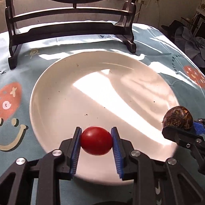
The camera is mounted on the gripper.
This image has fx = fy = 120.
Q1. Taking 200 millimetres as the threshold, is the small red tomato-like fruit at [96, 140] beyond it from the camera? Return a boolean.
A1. False

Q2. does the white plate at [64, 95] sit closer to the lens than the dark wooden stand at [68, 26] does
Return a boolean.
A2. True

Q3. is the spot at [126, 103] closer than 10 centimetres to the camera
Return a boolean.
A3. False

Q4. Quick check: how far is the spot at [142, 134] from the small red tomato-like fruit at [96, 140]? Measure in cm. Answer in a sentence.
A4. The straight-line distance between the spot at [142, 134] and the small red tomato-like fruit at [96, 140] is 11.1 centimetres.

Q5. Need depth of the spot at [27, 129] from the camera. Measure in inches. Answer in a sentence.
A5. The camera sees the spot at [27, 129] at a depth of 6.3 inches.

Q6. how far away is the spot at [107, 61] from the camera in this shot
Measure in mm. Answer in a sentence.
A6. The range from the camera to the spot at [107, 61] is 265 millimetres.

